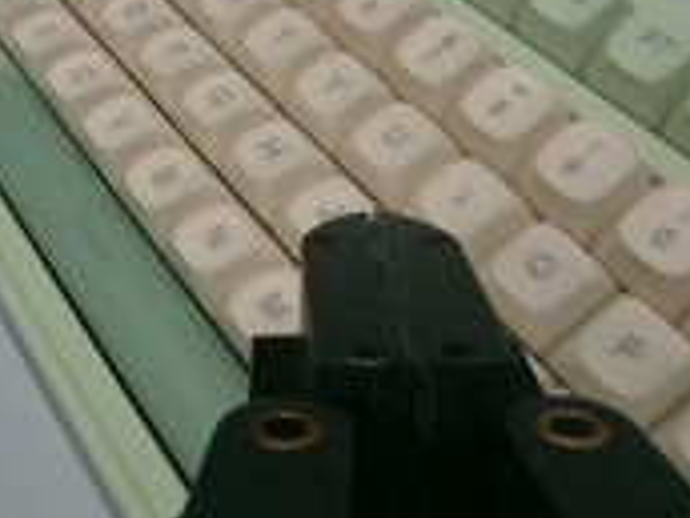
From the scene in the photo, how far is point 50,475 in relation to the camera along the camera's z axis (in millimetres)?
166

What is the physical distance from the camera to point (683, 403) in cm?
13.0

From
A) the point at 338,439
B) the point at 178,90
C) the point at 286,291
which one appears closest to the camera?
the point at 338,439

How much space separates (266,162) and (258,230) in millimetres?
14

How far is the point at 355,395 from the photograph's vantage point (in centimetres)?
7.2

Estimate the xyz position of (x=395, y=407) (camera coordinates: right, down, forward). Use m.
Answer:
(0.004, 0.012, 0.072)

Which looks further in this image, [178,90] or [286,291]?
[178,90]

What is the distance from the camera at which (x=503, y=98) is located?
16.0 cm

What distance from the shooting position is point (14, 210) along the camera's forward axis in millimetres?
176

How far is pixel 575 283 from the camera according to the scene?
5.56 inches

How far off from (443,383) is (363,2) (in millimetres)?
126

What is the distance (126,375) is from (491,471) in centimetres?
9.2

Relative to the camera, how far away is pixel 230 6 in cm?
19.0

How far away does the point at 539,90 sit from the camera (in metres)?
0.16

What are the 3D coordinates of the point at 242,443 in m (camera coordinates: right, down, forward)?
(-0.008, 0.014, 0.065)

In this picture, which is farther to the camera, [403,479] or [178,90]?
[178,90]

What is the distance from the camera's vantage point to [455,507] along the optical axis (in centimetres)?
7.5

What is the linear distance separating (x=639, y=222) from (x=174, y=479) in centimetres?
8.5

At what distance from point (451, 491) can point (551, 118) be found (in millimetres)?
97

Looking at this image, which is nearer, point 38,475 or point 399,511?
point 399,511

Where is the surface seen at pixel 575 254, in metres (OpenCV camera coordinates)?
(0.037, -0.001, 0.144)

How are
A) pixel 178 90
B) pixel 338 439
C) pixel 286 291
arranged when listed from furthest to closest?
pixel 178 90 > pixel 286 291 > pixel 338 439
